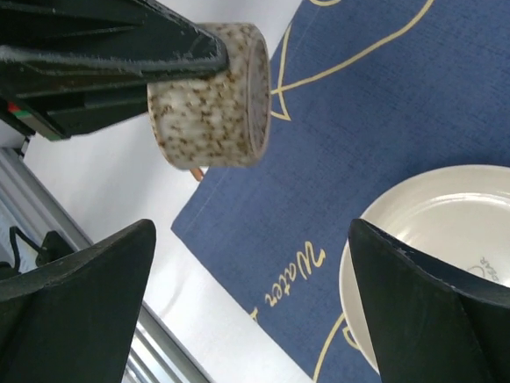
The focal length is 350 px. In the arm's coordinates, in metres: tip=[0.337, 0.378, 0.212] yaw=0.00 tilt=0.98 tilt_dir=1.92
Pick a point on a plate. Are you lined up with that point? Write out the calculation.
Plate: pixel (471, 215)
Spot straight below the gripper: (346, 205)
Error right in the image: about 0.100 m
Error up in the image: about -0.004 m
Image right, in the arm's axes = (cos(yaw), sin(yaw)) = (cos(0.00), sin(0.00)) = (1.000, 0.000)
Image up, in the arm's axes = (-sin(yaw), cos(yaw)) = (0.000, 1.000)
Move = error right * image right + error up * image up = 0.100 * (1.000, 0.000) + (-0.004) * (0.000, 1.000) = (0.100, -0.004) m
New position = tip + move = (0.337, 0.378) + (0.100, -0.004) = (0.437, 0.374) m
Length of the move = sqrt(0.100^2 + (-0.004)^2) = 0.100 m
Lined up (within 0.02 m)? 0.100 >= 0.02, so no
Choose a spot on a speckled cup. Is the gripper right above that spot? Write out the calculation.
Speckled cup: pixel (210, 123)
Spot straight below the gripper: (346, 205)
Error right in the image: about -0.011 m
Error up in the image: about 0.043 m
Image right, in the arm's axes = (cos(yaw), sin(yaw)) = (cos(0.00), sin(0.00)) = (1.000, 0.000)
Image up, in the arm's axes = (-sin(yaw), cos(yaw)) = (0.000, 1.000)
Move = error right * image right + error up * image up = -0.011 * (1.000, 0.000) + 0.043 * (0.000, 1.000) = (-0.011, 0.043) m
New position = tip + move = (0.337, 0.378) + (-0.011, 0.043) = (0.326, 0.421) m
Length of the move = sqrt((-0.011)^2 + 0.043^2) = 0.044 m
Lined up (within 0.02 m)? 0.044 >= 0.02, so no
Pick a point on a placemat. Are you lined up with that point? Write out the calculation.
Placemat: pixel (406, 68)
Spot straight below the gripper: (346, 205)
Error right in the image: about 0.053 m
Error up in the image: about 0.119 m
Image right, in the arm's axes = (cos(yaw), sin(yaw)) = (cos(0.00), sin(0.00)) = (1.000, 0.000)
Image up, in the arm's axes = (-sin(yaw), cos(yaw)) = (0.000, 1.000)
Move = error right * image right + error up * image up = 0.053 * (1.000, 0.000) + 0.119 * (0.000, 1.000) = (0.053, 0.119) m
New position = tip + move = (0.337, 0.378) + (0.053, 0.119) = (0.390, 0.497) m
Length of the move = sqrt(0.053^2 + 0.119^2) = 0.130 m
Lined up (within 0.02 m)? 0.130 >= 0.02, so no
